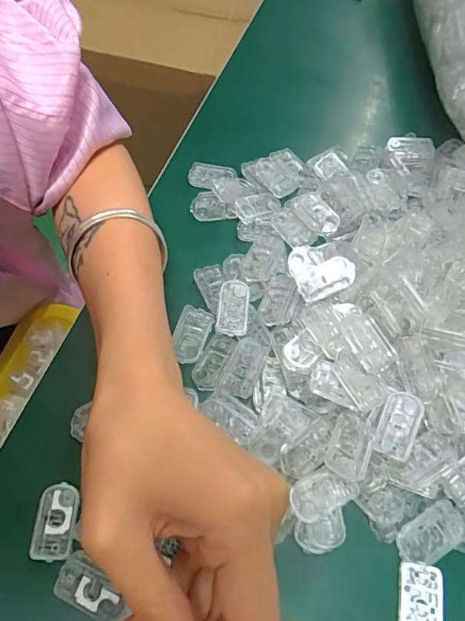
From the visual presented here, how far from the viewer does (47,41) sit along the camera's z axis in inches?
9.08

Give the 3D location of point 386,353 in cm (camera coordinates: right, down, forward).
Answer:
(8.9, 2.5, 25.1)

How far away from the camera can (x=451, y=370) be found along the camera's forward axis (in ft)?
0.791

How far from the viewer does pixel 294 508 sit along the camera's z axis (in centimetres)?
22.7

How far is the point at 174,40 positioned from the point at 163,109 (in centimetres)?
31.5

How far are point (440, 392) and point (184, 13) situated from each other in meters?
1.125

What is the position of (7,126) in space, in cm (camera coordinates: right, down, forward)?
(-11.9, -9.7, 22.9)

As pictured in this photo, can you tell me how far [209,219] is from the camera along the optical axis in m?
0.326

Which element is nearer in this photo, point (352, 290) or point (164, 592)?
point (164, 592)

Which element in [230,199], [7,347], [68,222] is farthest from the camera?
[7,347]

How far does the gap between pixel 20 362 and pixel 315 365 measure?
0.291 meters

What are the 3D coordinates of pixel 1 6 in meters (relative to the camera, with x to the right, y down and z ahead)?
(-0.122, -0.160, 0.228)

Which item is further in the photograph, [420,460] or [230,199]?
[230,199]

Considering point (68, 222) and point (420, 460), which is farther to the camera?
point (68, 222)

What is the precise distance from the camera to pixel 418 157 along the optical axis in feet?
1.123

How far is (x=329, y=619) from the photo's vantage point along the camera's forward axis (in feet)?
0.733

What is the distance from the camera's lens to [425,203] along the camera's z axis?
1.042ft

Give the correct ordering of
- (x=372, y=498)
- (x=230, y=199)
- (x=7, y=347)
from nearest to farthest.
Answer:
(x=372, y=498) → (x=230, y=199) → (x=7, y=347)

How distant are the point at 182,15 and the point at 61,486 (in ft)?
3.742

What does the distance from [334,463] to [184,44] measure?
3.855 feet

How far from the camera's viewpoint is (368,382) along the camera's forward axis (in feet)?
0.797

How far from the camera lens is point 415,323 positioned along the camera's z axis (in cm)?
24.5

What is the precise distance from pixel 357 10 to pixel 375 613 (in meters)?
0.547
